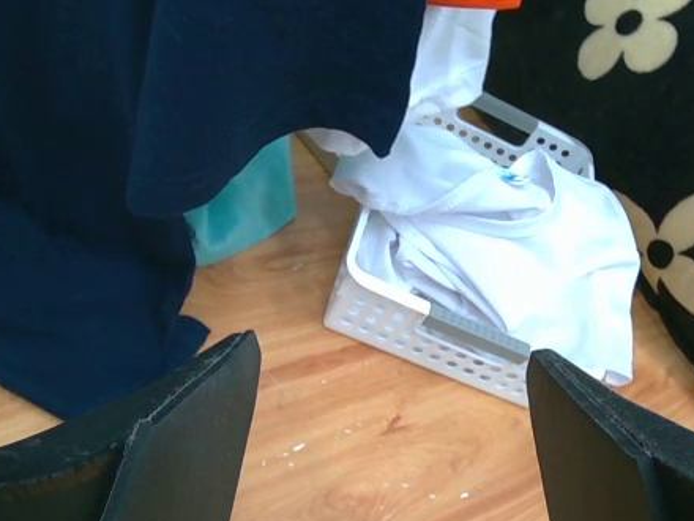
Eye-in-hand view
how far left-right is the teal cloth at pixel (256,204) relative to the hand
4.6in left
Say whether the basket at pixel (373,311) is left of the gripper. Yes or no?
yes
How far must you still advance to be level with the teal cloth at pixel (256,204)?
roughly 11.3in
Question for the scene: gripper goes 11in ahead in its facing direction — is the basket still beyond it? Yes or no?
no
